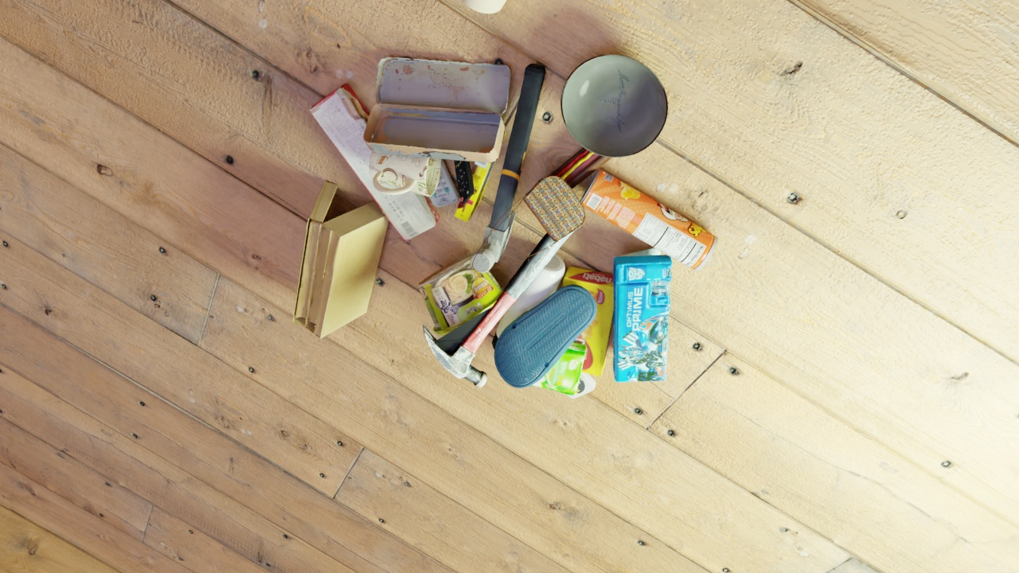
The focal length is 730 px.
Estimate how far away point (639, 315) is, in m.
1.190
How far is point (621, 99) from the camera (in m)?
1.015
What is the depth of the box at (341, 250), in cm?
132.6
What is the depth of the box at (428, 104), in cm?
111.0
